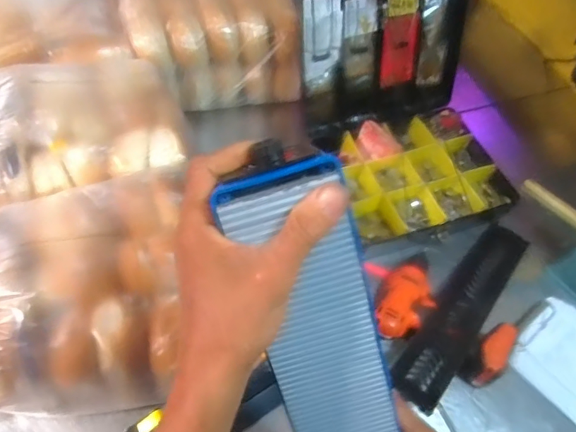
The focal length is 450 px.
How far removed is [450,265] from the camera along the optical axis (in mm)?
749

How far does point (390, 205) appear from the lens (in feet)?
2.410

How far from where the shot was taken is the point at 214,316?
0.770 ft

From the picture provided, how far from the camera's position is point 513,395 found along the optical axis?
63.2cm

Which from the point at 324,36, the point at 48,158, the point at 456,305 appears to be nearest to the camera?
the point at 48,158

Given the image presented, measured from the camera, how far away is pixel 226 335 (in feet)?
0.766

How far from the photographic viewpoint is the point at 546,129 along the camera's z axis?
1.061m

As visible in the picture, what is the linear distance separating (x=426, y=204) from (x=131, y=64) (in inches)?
20.34

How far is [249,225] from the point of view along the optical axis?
253 millimetres

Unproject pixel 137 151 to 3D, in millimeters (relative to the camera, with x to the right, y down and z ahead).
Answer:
(-204, -86, 612)

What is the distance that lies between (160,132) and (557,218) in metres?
0.672

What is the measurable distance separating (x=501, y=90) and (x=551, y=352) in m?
0.678

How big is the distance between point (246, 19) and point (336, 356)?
2.096ft

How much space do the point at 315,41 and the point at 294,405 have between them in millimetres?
588

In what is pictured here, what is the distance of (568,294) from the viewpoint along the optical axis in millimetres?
712

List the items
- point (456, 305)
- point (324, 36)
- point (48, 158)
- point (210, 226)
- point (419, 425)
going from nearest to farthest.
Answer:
point (210, 226), point (419, 425), point (48, 158), point (456, 305), point (324, 36)

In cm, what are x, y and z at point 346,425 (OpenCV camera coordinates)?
(4.2, 15.3, 32.2)

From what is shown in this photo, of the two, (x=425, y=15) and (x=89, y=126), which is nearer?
(x=89, y=126)

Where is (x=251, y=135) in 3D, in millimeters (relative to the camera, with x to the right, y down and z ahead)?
(-77, -162, 938)

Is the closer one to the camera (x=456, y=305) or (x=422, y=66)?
(x=456, y=305)

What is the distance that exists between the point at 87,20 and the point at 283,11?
12.81 inches

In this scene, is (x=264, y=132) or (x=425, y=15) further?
(x=264, y=132)

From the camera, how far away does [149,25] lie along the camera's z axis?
0.741 metres
